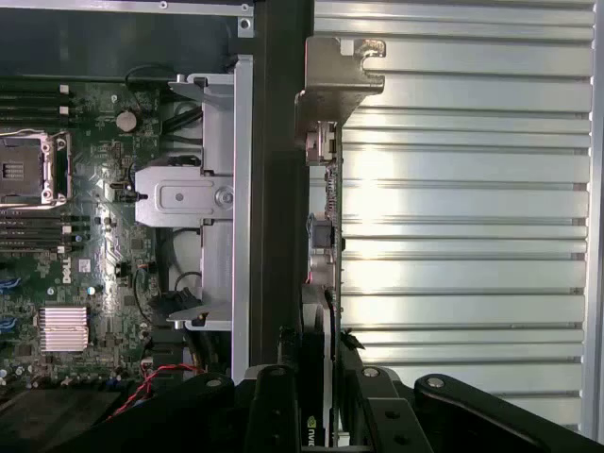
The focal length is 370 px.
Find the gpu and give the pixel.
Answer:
[324,236]

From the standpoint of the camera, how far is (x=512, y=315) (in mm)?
394

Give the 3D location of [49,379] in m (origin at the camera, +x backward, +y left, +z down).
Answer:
(-0.390, 0.268, 0.158)

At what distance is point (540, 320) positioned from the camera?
39.5 cm

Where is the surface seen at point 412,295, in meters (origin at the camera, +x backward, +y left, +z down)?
(-0.390, -0.117, 0.068)

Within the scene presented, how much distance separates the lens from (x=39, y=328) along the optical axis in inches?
15.20

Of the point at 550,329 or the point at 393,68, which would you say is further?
the point at 550,329

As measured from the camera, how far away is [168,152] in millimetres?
384

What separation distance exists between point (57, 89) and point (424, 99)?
37.7 cm

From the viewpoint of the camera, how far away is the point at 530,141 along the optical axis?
384 millimetres

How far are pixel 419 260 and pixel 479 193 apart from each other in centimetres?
9.4

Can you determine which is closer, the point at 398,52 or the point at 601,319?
the point at 398,52

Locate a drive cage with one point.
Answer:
(189, 198)

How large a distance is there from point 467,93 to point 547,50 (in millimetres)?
87

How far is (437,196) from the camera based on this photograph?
15.18 inches

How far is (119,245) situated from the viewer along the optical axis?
1.262 feet

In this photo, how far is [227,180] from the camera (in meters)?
0.32

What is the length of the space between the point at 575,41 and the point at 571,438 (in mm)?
433

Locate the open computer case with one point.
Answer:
(277, 189)
